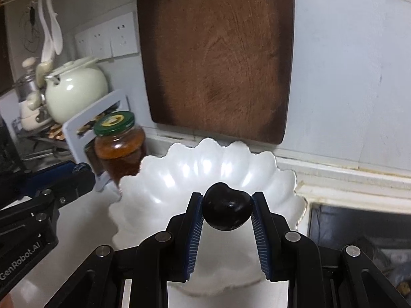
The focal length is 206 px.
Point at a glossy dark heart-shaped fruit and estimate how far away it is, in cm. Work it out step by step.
Location: (227, 207)
Edge pixels: (202, 199), (249, 218)
Size in pixels = √((249 − 202)² + (218 − 199)²) = 51 px
True size ≈ 2.9 cm
Depth = focal length × true size / size in pixels = 206 × 2.9 / 51 = 11.7 cm
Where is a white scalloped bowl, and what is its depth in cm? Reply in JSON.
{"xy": [171, 180], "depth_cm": 36.3}
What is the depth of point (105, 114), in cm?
38.2
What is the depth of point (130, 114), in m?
0.339
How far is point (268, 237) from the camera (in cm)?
7.6
